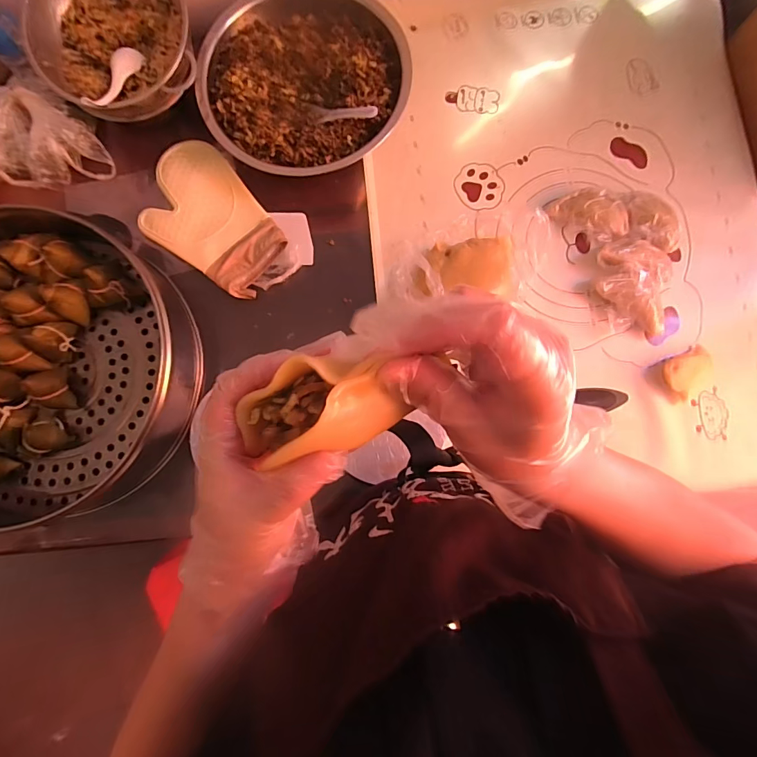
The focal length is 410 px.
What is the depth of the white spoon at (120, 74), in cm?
64.5
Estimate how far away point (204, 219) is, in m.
0.682
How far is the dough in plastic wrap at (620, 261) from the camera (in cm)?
68.4
